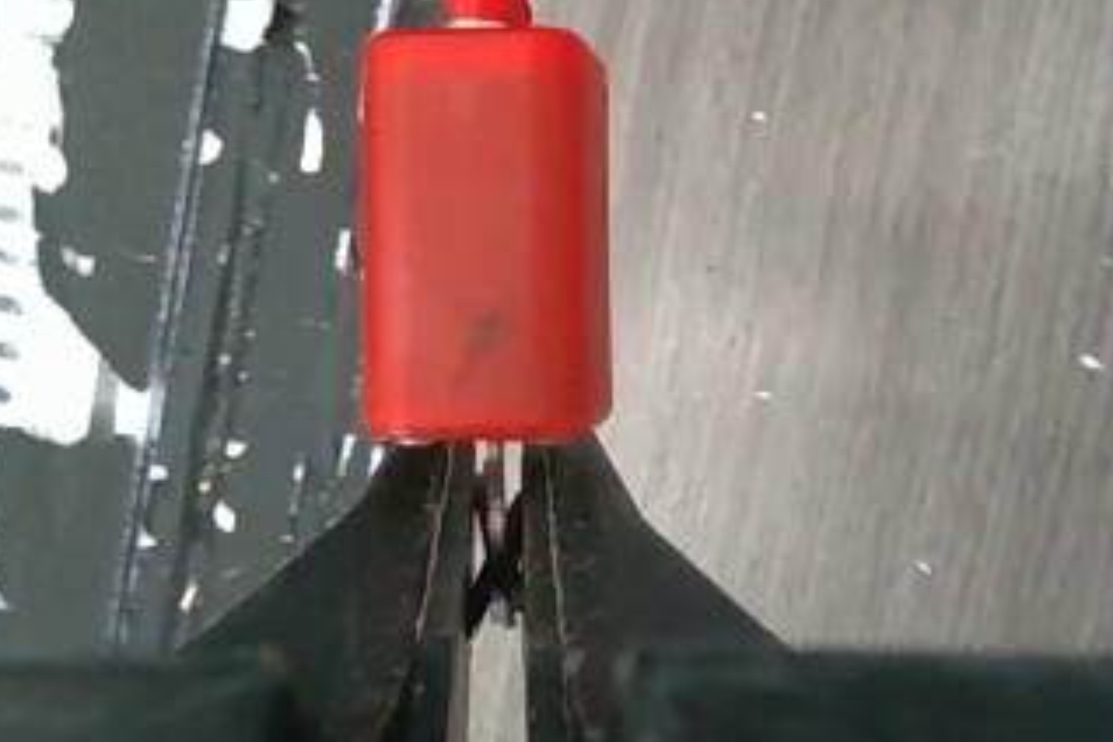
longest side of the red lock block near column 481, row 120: 3.0 centimeters
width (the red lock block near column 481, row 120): 1.9 centimeters
